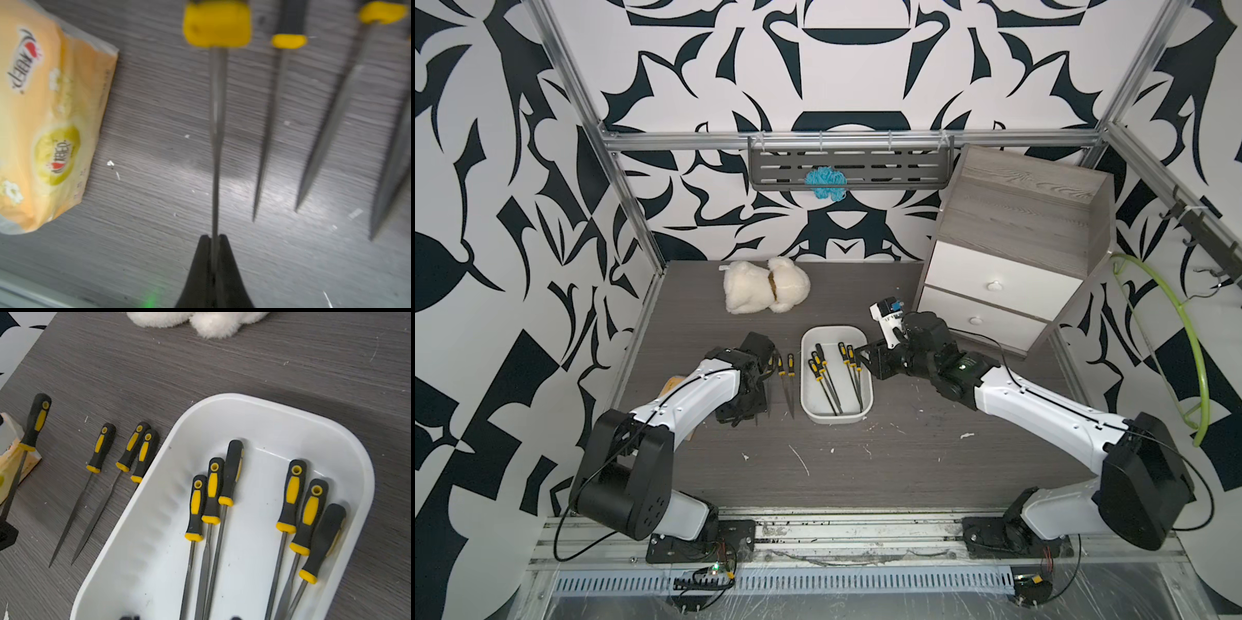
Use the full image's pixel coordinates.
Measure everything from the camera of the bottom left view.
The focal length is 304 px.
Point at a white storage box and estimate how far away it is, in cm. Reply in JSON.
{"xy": [237, 403], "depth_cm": 26.7}
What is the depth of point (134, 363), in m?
0.44
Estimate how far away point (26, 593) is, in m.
0.36
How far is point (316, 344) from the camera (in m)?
0.33
